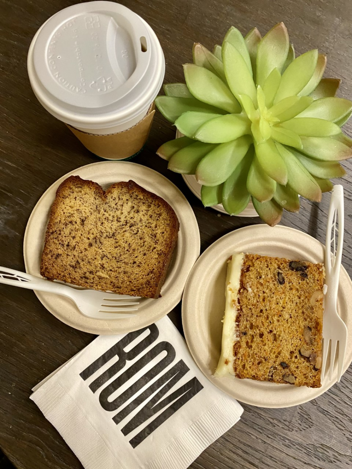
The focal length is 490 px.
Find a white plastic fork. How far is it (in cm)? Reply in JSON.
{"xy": [331, 283], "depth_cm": 41.5}
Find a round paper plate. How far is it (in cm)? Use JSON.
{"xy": [175, 267], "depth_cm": 42.6}
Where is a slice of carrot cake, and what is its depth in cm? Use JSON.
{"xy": [273, 321], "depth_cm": 41.3}
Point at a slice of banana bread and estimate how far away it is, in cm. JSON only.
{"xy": [110, 237], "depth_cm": 42.0}
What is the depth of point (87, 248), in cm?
41.8
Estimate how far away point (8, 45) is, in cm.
44.7
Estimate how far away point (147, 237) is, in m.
0.421
